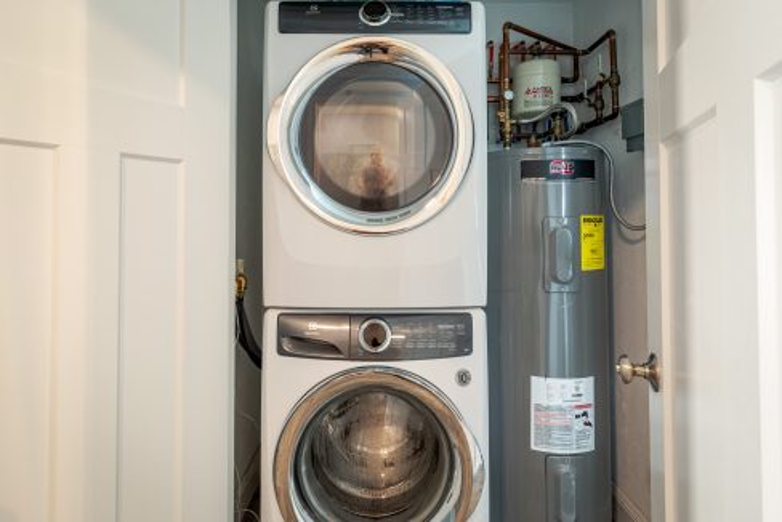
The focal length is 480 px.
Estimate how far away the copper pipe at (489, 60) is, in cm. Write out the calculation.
Endpoints: (490, 40), (490, 81)
Physical size: about 16.7 cm
Apparent size = 81 - 40 = 41 px
Depth = focal length * physical size / apparent size = 480 * 16.7 / 41 = 195.5 cm
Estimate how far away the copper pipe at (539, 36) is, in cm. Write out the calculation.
Endpoints: (502, 28), (576, 47)
Physical size: about 29.2 cm
Apparent size = sqrt((576 - 502)^2 + (47 - 28)^2) = 76 px
Depth = focal length * physical size / apparent size = 480 * 29.2 / 76 = 184.4 cm
